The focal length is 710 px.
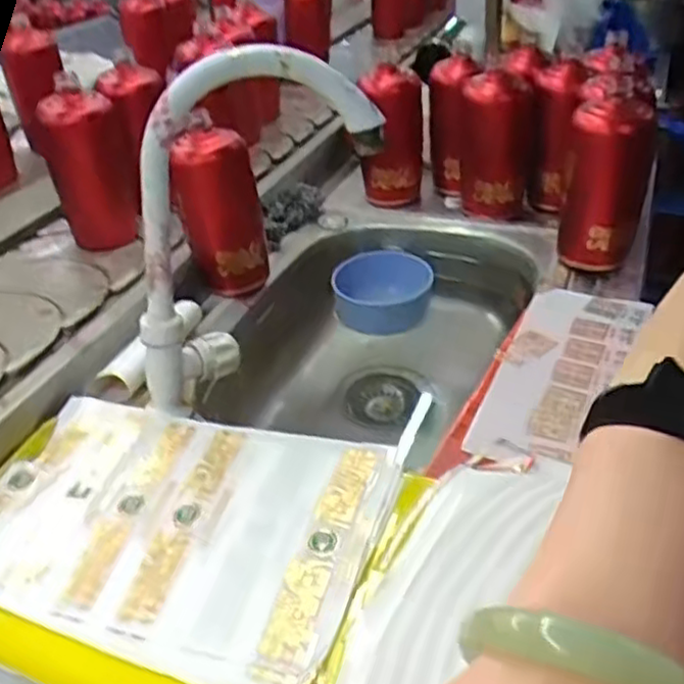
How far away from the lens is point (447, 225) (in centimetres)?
91.2

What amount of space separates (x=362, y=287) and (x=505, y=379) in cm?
24.1

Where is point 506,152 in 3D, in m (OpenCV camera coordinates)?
(0.211, -0.242, 0.908)

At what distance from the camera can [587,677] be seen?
0.19 metres

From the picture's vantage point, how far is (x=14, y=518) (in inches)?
20.82

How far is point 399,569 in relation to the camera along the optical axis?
0.46 metres

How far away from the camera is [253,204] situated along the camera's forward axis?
2.476ft

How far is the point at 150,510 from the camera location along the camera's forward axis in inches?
20.63

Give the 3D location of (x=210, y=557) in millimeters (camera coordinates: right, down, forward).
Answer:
(-90, 148, 488)

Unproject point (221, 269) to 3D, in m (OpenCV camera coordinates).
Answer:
(-0.130, -0.078, 0.761)

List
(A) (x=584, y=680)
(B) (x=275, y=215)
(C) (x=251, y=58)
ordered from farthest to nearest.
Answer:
(B) (x=275, y=215) > (C) (x=251, y=58) > (A) (x=584, y=680)

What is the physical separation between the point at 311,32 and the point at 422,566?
115.6 centimetres

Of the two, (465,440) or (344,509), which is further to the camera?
(465,440)

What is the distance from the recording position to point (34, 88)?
3.434 ft

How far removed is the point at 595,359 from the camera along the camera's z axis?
0.64 meters

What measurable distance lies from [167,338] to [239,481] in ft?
0.45

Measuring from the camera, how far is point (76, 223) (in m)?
0.83

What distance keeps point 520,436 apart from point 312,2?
1032 millimetres

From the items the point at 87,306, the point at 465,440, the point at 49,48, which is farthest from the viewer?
the point at 49,48

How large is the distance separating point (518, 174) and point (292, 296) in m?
0.33

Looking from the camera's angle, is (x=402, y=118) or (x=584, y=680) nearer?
(x=584, y=680)

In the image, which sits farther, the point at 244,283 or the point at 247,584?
the point at 244,283
